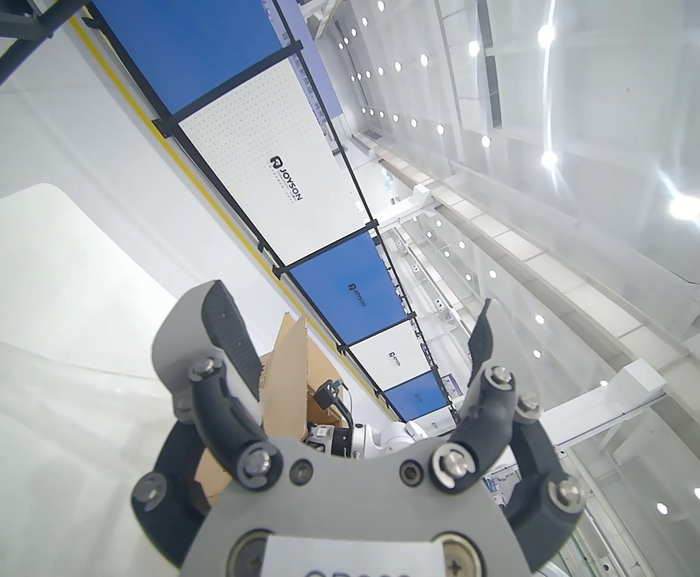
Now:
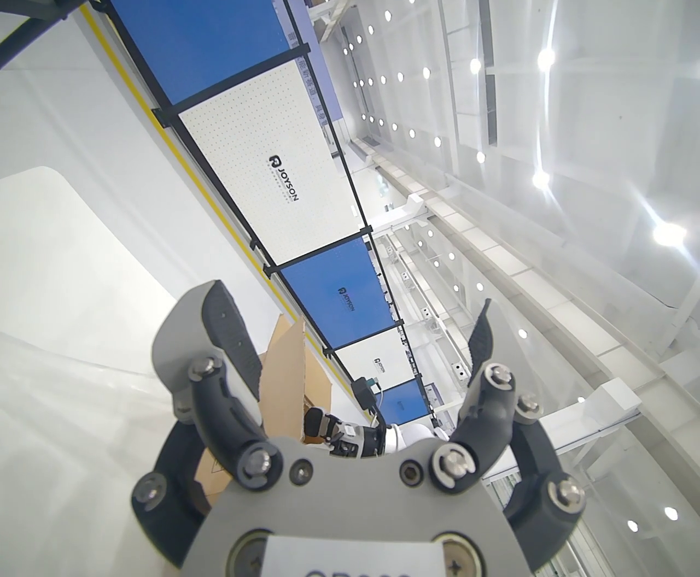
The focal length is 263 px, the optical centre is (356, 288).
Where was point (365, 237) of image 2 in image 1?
[371, 232]
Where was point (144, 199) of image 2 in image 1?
[151, 210]
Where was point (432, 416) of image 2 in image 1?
[451, 407]
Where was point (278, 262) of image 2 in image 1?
[286, 262]
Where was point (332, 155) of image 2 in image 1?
[333, 152]
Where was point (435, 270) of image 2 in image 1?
[445, 260]
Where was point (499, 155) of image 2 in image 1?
[504, 138]
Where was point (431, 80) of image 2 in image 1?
[429, 67]
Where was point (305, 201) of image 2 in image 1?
[309, 200]
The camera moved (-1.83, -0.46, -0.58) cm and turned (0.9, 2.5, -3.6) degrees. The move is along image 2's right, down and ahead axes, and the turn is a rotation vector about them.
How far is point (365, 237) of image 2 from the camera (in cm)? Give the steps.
Same point in image 1: (371, 232)
Lens distortion: small
Without the rotation = (371, 232) rotated by (-0.9, -2.5, 3.6) degrees = (363, 237)
Parallax in x = 363 − 365 = -2 px, too small to triangulate
Estimated depth ≈ 264.6 cm
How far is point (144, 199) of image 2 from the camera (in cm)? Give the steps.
Same point in image 1: (151, 210)
Lens distortion: too large to triangulate
Estimated depth ≈ 142.3 cm
